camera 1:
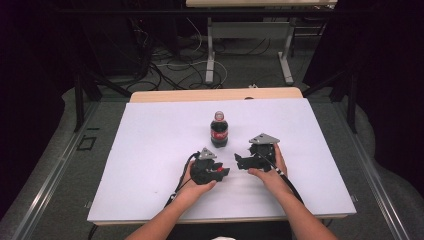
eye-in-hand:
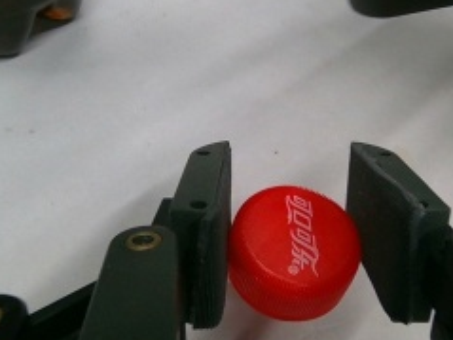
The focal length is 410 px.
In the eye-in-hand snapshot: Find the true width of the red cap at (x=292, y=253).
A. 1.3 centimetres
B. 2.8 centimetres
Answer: B. 2.8 centimetres
